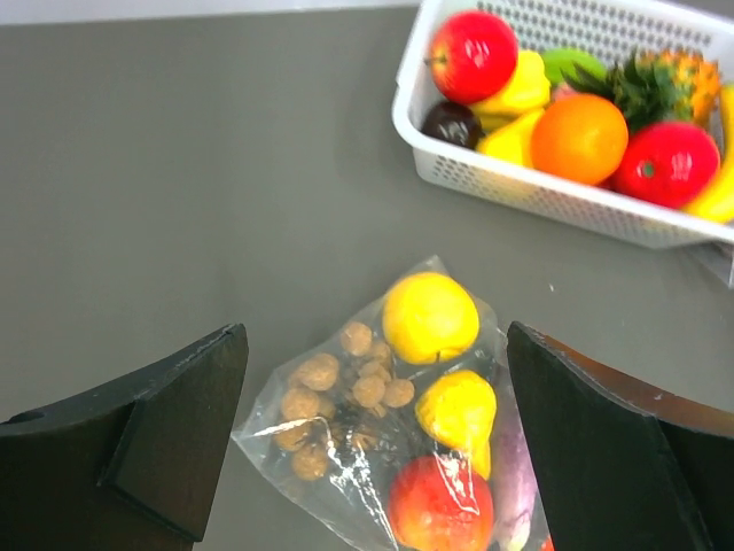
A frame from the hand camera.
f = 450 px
| depth of the surface at column 535, row 413 (cm) | 12.3 |
| point-to-point distance the surface at column 131, row 78–the surface at column 535, row 413 (cm) | 55.5 |
| the surface at column 131, row 78 vs the surface at column 582, row 488 farther | surface at column 131, row 78 |
| est. distance the surface at column 106, row 286 to the surface at column 256, row 103 (cm) | 25.0 |
